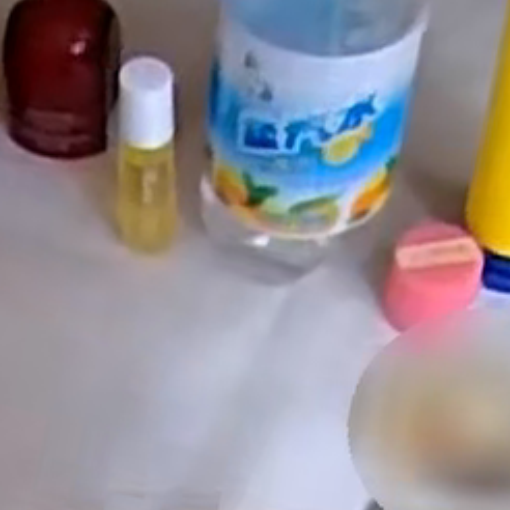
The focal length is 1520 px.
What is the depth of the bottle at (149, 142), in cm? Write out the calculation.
Edges: (146, 56), (144, 252)
Physical size ≈ 7.1 cm
Size in the image = √((146 - 144)² + (252 - 56)²) = 196 px
Distance from the camera = focal length × physical size / size in the image = 1520 × 7.1 / 196 = 55.1 cm
